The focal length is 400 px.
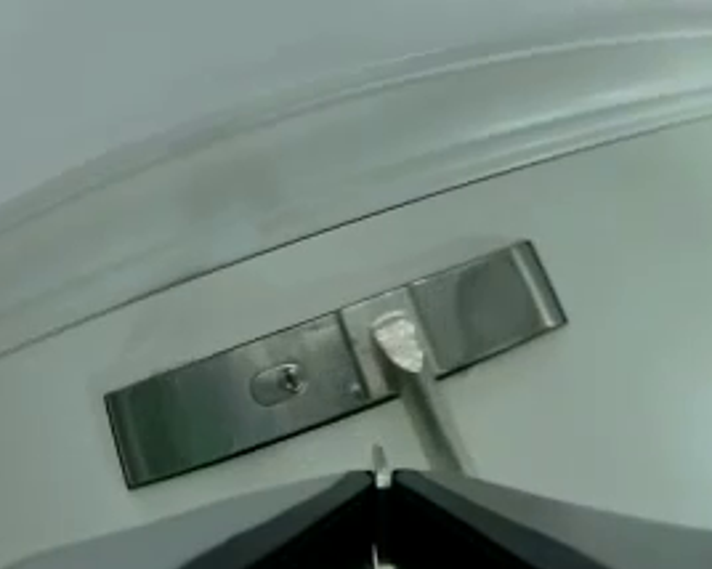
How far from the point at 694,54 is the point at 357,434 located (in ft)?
1.702

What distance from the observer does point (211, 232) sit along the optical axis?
26.8 centimetres

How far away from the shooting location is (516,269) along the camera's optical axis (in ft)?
0.877

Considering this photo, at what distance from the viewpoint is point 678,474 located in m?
0.233

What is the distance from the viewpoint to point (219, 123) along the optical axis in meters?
0.285

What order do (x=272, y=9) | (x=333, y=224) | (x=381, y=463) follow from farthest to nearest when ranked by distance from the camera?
(x=272, y=9) → (x=333, y=224) → (x=381, y=463)

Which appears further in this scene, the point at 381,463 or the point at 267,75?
the point at 267,75

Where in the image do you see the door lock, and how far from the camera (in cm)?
(227, 400), 24.3 cm

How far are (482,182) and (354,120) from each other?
0.350 feet

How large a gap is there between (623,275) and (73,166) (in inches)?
17.40

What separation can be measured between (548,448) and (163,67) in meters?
0.431

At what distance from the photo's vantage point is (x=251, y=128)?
28.3 cm

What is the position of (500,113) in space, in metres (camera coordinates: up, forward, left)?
(0.139, 0.297, -0.116)

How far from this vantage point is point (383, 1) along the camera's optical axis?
335 millimetres

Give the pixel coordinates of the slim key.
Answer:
[378, 463]

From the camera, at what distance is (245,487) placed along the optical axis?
0.236 meters

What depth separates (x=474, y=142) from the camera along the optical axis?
0.962 feet

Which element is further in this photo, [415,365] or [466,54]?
[466,54]

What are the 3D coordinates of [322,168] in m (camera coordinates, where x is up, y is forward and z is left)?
(0.083, 0.281, 0.024)
